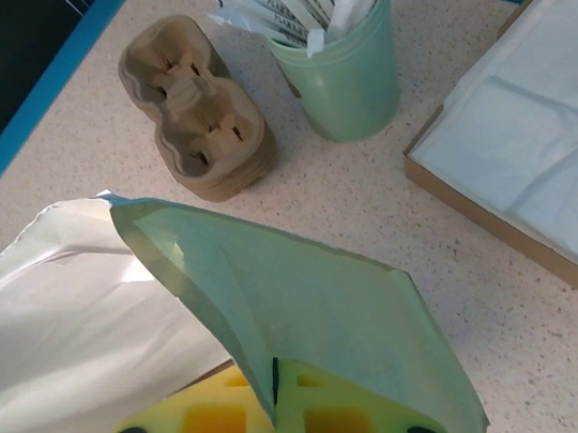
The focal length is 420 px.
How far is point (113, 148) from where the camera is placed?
56.8 cm

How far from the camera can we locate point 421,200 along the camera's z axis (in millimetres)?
420

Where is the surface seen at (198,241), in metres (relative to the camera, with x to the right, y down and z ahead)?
(-0.020, 0.005, 0.092)

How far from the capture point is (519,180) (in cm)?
35.6

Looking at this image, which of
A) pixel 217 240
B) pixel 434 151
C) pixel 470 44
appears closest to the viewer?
pixel 217 240

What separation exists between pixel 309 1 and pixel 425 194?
208 mm

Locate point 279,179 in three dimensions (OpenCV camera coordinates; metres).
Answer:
(-0.011, -0.042, 0.475)

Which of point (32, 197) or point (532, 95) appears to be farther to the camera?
point (32, 197)

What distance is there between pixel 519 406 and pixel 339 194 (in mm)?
247

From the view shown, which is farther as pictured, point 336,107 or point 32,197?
point 32,197

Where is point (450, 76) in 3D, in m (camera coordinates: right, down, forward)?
(0.169, -0.148, 0.450)

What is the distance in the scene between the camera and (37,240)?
0.308 ft

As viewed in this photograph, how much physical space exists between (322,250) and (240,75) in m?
0.457

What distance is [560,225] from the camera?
0.331 m

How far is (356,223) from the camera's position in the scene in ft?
1.420

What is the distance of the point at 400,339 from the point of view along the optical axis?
5.43 inches

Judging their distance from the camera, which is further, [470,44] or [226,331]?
[470,44]

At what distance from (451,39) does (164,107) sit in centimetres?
31.8

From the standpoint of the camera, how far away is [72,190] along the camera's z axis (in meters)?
0.569

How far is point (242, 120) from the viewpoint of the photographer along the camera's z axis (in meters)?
0.421

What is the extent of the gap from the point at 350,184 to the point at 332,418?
0.387 meters

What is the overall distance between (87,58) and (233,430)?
0.709m

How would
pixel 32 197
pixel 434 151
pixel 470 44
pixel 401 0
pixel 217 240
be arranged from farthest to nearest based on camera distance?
pixel 32 197
pixel 401 0
pixel 470 44
pixel 434 151
pixel 217 240
